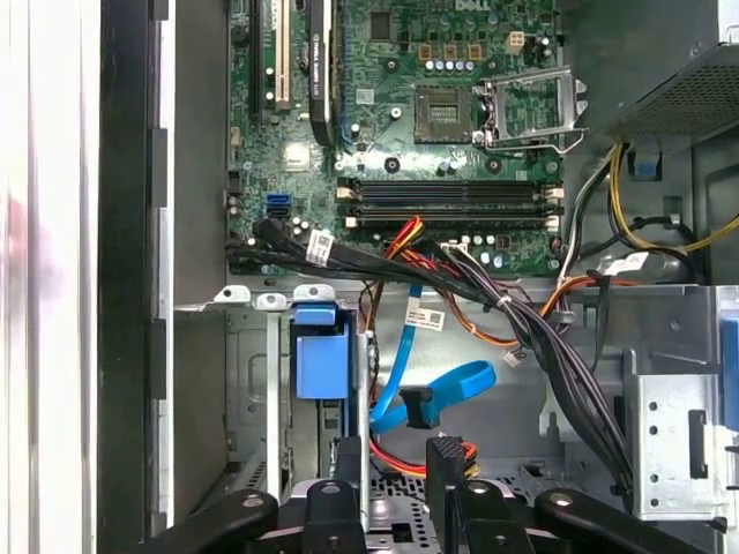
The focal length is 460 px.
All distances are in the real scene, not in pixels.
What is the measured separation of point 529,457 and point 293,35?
362 millimetres

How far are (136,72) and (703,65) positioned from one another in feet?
0.83

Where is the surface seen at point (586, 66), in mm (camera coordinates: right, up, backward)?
(151, 148, -312)

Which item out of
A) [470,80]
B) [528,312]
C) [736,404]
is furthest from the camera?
[470,80]

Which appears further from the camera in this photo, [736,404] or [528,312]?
[528,312]

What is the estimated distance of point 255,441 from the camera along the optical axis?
0.34 meters

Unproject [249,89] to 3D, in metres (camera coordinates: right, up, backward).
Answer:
(-0.085, 0.140, -0.330)

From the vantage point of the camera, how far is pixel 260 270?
1.087 ft

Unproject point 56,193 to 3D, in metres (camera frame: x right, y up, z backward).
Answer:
(-0.240, 0.069, -0.351)

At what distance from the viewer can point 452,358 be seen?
1.146 ft

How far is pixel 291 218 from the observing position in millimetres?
333

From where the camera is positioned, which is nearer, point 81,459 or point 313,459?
point 313,459

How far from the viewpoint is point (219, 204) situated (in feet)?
1.04

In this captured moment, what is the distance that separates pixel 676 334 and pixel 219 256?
0.883ft

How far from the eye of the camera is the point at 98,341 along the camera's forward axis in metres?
0.17

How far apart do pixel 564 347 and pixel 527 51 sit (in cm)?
22.4

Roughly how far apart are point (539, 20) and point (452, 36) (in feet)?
0.22

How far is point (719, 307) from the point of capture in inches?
7.52

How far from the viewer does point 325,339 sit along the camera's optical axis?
19.3 cm

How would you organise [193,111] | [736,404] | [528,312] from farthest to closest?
[528,312]
[193,111]
[736,404]

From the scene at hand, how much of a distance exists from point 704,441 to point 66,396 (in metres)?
0.41

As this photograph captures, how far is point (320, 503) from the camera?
0.340 ft

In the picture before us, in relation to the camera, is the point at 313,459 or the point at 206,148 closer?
the point at 313,459
